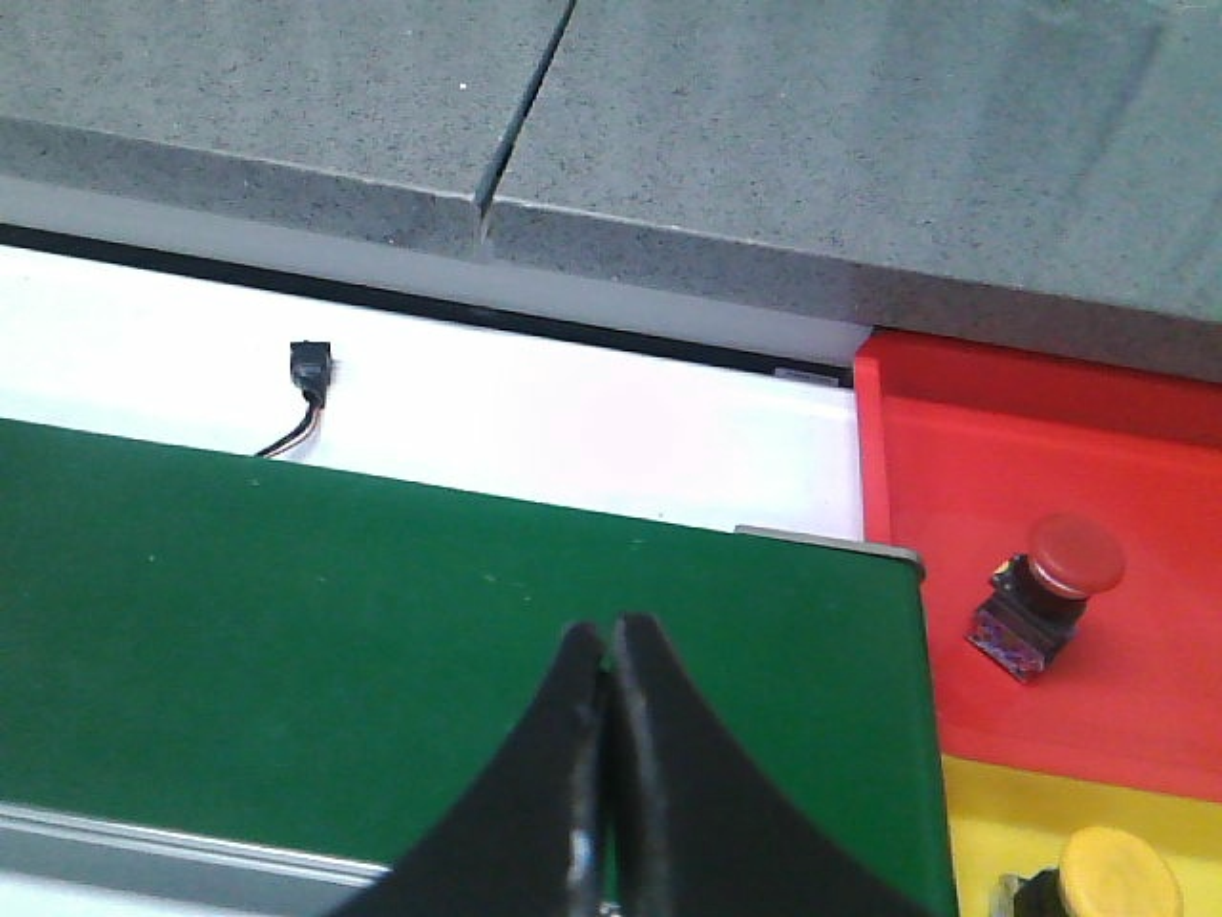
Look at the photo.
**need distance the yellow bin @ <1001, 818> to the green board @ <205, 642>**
~31.4 centimetres.

